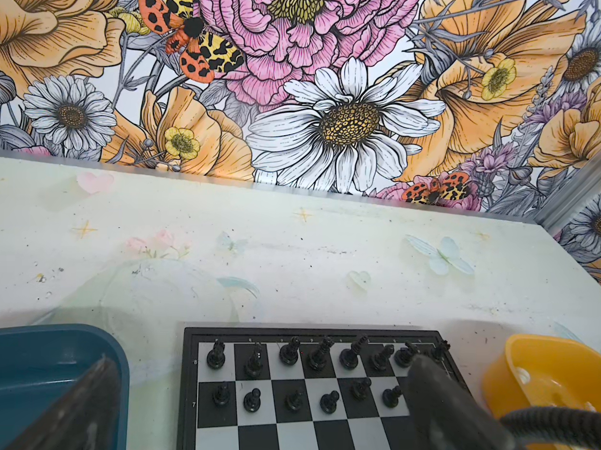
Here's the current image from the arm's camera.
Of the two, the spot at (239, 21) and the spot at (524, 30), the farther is the spot at (524, 30).
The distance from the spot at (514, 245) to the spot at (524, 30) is 375 millimetres.
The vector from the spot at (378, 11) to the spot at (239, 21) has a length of 198 millimetres.
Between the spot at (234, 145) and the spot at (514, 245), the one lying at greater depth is the spot at (514, 245).
